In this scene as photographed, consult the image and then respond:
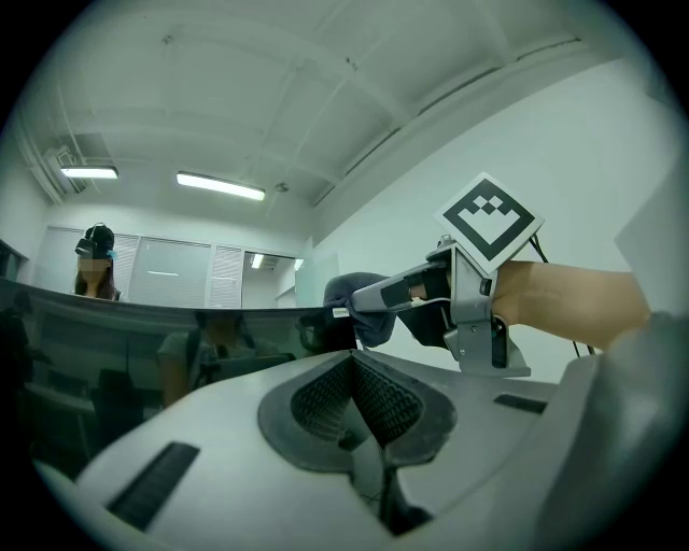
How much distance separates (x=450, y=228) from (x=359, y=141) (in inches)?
108.96

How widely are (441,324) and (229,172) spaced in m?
3.359

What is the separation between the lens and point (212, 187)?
1542mm

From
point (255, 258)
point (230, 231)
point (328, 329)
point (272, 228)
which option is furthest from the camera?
point (255, 258)

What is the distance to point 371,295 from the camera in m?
0.157

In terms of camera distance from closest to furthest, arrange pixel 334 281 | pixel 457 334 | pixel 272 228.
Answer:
pixel 457 334 → pixel 334 281 → pixel 272 228

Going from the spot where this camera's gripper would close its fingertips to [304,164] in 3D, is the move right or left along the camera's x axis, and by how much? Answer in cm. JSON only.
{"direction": "left", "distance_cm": 65.5}

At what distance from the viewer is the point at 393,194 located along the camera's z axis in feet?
5.215

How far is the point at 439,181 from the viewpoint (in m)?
1.188

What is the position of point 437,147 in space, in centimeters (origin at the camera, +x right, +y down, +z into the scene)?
(97.8, -133.5, 135.6)

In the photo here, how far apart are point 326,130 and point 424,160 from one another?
1.470m

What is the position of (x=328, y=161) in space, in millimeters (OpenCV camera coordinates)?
(-295, -1856, 2422)

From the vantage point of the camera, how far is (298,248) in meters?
2.916

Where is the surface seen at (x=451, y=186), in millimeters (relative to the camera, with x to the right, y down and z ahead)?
(859, -698, 1102)

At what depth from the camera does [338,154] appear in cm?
228.5

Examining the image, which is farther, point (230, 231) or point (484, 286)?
point (230, 231)

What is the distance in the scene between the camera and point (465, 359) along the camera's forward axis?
0.112m

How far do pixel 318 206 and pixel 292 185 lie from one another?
2.276ft

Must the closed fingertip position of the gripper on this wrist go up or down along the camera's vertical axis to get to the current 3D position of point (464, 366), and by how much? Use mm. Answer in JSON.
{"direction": "down", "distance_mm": 30}

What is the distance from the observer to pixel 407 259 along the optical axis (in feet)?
4.616

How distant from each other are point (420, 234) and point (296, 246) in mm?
2214

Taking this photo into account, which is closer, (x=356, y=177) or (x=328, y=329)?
(x=328, y=329)

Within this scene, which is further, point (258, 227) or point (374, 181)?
point (258, 227)

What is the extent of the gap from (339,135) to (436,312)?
2.697m

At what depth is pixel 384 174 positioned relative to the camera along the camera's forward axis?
6.364ft

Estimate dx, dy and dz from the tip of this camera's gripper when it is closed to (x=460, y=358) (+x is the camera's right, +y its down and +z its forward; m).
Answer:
(0.091, 0.023, 0.005)

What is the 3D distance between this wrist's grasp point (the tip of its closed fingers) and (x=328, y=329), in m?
0.053
